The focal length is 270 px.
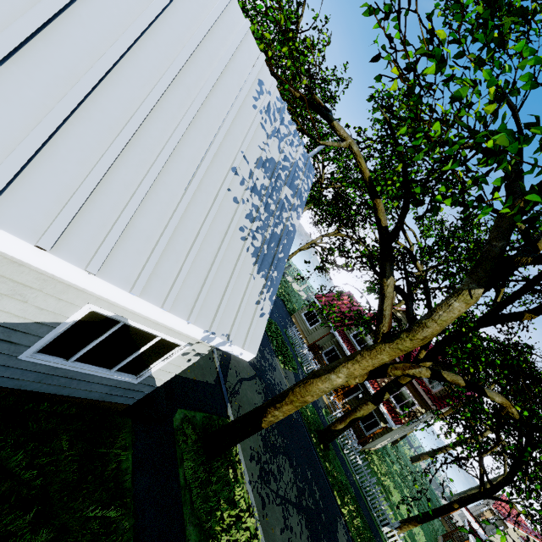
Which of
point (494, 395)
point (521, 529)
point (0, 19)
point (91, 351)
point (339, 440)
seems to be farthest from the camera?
point (521, 529)

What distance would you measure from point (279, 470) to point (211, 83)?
11760 millimetres

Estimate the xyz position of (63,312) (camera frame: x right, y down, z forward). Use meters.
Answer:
(-2.72, 0.54, 3.54)

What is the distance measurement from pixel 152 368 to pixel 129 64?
471 centimetres

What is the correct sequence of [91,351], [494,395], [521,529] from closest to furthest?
[91,351], [494,395], [521,529]

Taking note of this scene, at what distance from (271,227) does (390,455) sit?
113ft

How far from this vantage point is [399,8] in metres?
3.69

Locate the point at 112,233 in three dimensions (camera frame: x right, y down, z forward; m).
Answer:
(-1.69, -0.40, 2.88)

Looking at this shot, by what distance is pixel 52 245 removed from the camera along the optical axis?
2.46 m

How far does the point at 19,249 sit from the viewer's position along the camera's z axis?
7.75 feet

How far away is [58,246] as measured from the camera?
8.30ft

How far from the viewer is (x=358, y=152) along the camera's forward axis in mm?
7602

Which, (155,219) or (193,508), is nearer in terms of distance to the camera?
(155,219)

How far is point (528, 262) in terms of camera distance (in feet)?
17.7

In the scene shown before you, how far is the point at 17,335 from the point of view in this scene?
3.54m

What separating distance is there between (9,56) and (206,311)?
324 centimetres

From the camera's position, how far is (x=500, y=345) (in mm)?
10469

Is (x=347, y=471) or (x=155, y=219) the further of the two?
(x=347, y=471)

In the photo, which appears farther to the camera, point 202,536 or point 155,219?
point 202,536

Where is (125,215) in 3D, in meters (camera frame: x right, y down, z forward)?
(-1.60, -0.61, 2.99)

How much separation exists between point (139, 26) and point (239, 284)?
11.6ft

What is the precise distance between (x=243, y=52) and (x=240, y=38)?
0.19 m

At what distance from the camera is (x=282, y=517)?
336 inches
